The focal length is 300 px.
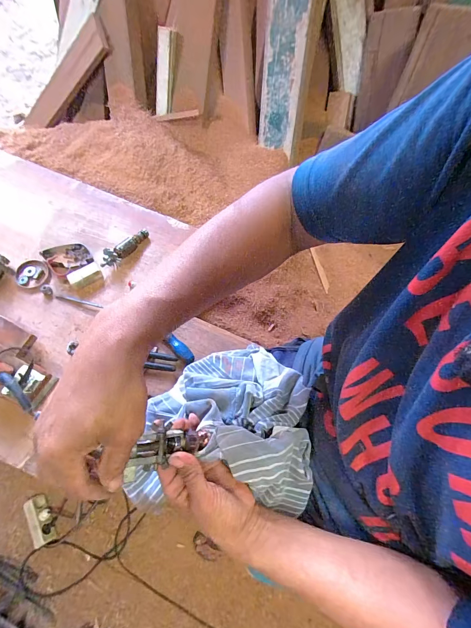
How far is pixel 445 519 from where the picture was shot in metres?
0.244

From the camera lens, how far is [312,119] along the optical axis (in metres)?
1.113

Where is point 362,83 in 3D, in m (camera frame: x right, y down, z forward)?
(0.438, -0.793, 1.031)

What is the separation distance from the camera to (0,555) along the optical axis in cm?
100.9

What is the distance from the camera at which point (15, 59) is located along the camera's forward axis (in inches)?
77.63

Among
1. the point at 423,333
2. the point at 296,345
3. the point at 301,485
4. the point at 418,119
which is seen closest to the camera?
the point at 418,119

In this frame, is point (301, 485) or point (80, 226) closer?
point (301, 485)

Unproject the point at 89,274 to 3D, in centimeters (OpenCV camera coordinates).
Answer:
(-33.3, -9.0, 68.5)

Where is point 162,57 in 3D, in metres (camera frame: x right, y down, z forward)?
(-0.218, -0.763, 0.891)

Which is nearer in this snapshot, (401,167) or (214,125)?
(401,167)

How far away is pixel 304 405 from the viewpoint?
1.374 feet

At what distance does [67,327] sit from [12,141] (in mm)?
836

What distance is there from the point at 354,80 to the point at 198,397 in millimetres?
1167

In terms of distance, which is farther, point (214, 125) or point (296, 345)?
point (214, 125)

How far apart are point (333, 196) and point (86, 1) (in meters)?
1.173

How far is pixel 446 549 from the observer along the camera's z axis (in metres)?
0.250

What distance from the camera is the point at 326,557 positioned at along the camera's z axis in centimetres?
31.9

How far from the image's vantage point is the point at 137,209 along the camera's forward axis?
80.3 centimetres

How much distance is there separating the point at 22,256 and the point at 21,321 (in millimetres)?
179

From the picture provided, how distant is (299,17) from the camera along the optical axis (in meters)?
0.775

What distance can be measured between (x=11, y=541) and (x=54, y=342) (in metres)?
0.914

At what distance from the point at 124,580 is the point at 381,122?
1.406 meters

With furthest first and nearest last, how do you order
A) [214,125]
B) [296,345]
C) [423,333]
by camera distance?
[214,125] > [296,345] > [423,333]
